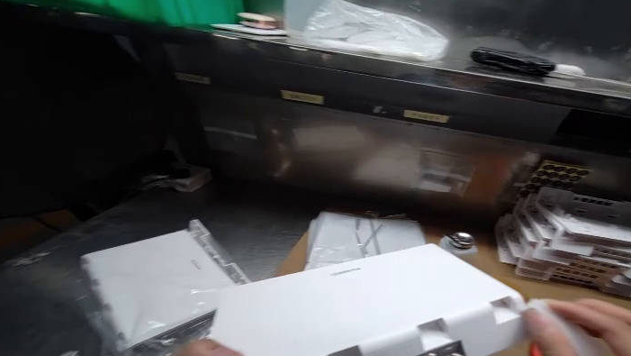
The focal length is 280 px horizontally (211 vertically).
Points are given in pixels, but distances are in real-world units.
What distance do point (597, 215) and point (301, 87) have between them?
0.671m

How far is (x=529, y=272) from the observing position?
426 mm

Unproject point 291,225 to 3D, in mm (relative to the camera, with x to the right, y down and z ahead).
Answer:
(-47, 130, 596)

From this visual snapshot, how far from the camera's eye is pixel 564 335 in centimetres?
13.7

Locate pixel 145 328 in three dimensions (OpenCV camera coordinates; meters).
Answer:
(-0.204, 0.244, 0.370)

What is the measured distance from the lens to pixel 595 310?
5.47 inches

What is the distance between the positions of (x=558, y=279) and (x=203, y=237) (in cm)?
67.0

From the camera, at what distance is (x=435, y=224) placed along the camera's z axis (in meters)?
0.572

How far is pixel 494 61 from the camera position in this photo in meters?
0.392

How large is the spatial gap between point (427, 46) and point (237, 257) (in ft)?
1.670

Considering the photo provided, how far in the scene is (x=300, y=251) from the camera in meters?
0.519

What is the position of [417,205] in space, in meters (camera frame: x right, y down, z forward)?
(0.243, 0.085, 0.641)

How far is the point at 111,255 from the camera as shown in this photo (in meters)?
0.518

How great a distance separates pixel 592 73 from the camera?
36.1 cm

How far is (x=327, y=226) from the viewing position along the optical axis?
0.564 m
